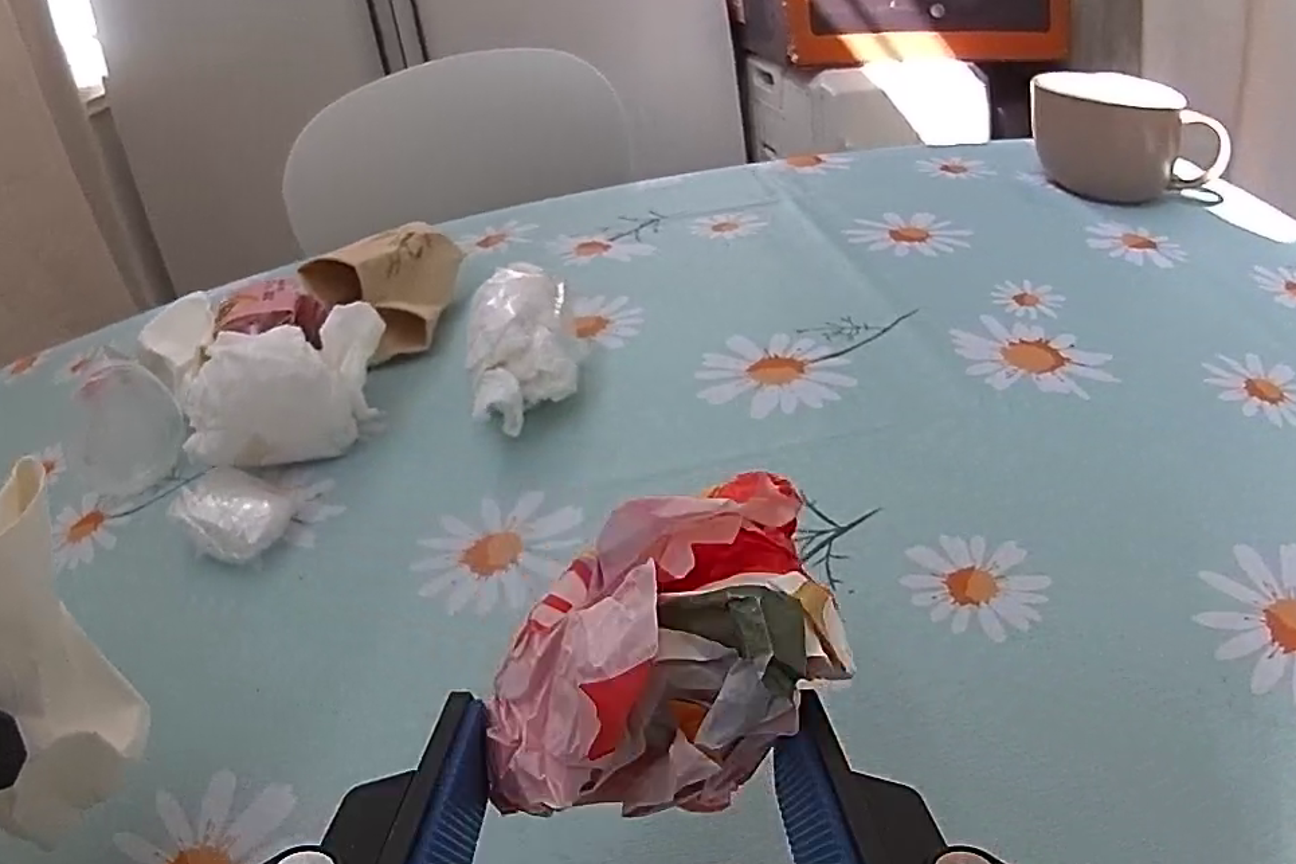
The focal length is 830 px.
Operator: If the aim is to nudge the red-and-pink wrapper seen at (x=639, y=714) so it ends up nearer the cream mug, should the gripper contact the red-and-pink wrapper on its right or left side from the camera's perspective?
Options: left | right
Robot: left
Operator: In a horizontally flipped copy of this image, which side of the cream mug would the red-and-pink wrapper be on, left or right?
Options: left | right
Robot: right
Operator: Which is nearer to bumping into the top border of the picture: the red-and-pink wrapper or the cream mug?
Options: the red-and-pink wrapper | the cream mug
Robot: the cream mug
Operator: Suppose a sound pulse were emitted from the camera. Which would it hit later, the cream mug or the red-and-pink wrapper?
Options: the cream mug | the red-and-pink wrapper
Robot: the cream mug
